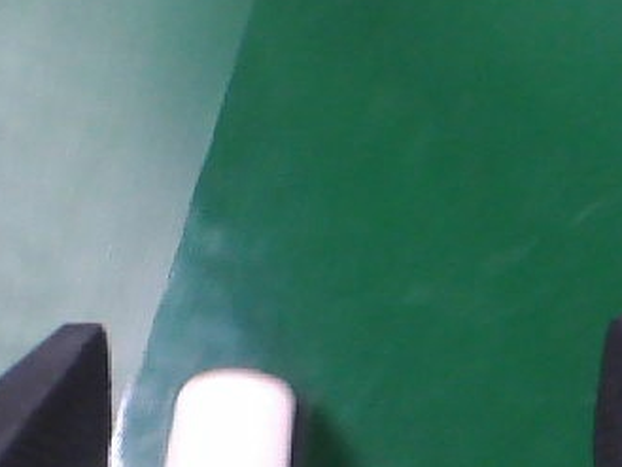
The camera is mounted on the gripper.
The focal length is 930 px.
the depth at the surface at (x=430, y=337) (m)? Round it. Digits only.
0.37
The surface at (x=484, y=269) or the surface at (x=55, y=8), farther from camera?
surface at (x=55, y=8)
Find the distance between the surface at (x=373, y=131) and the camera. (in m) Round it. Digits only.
0.40
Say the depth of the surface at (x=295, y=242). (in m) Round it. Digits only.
0.38
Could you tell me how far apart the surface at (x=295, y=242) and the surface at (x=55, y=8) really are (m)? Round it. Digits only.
0.16
